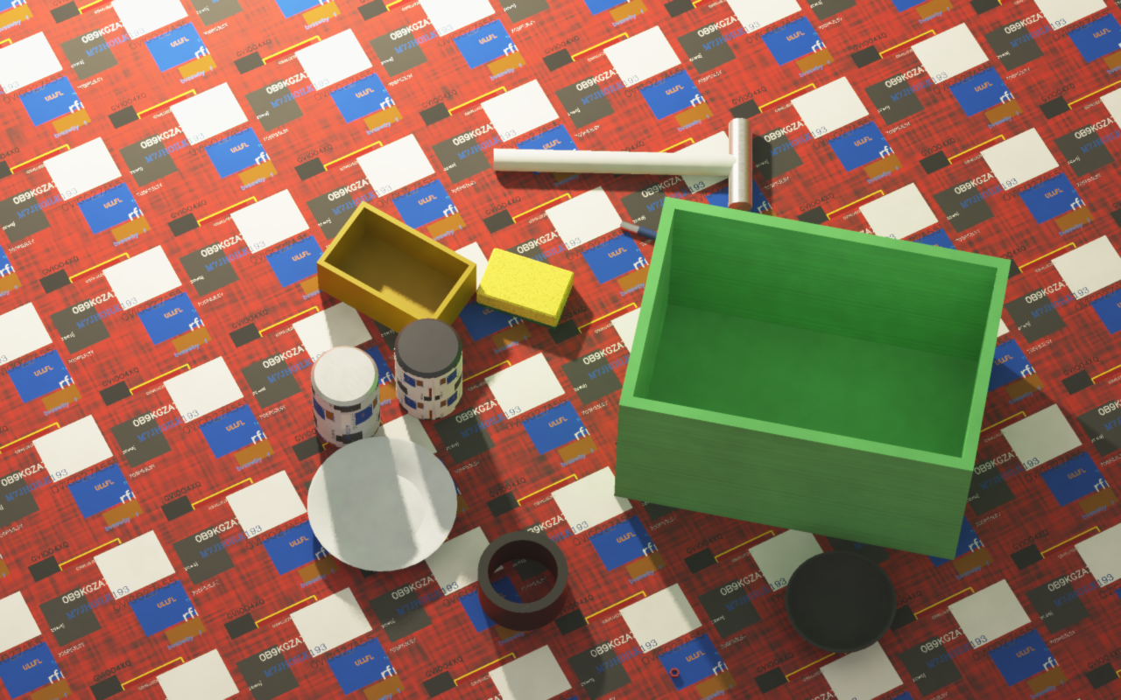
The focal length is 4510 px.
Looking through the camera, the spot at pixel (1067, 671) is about 488 centimeters away.
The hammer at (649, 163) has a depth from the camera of 514 centimeters.
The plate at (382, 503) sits 496 centimeters from the camera.
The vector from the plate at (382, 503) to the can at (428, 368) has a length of 16 centimeters.
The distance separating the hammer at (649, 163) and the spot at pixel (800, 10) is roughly 29 centimeters.
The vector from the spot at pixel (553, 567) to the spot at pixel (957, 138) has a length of 73 centimeters.
